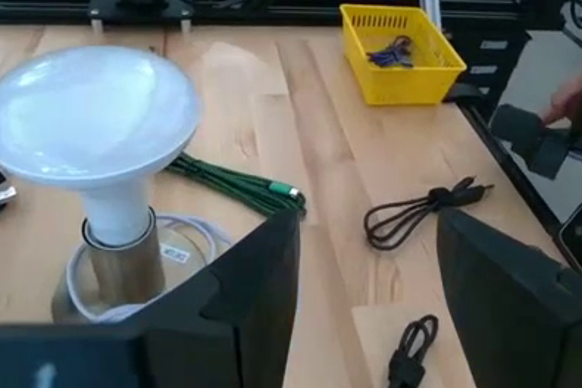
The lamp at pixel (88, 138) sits 5.8 inches from the gripper's fingertips.
